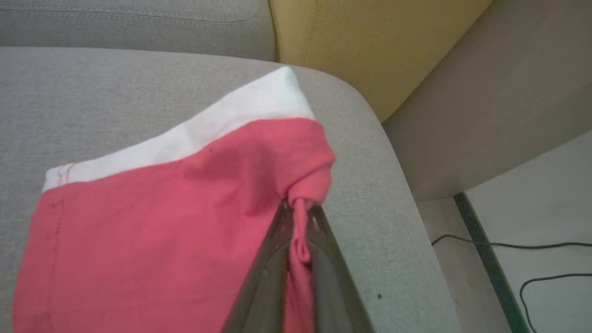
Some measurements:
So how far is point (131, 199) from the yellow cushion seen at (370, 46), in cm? 38.9
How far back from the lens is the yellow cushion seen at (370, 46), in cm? 36.2
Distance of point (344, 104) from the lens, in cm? 30.6
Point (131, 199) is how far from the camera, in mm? 154
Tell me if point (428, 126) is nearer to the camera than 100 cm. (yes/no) yes
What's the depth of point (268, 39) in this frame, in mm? 402
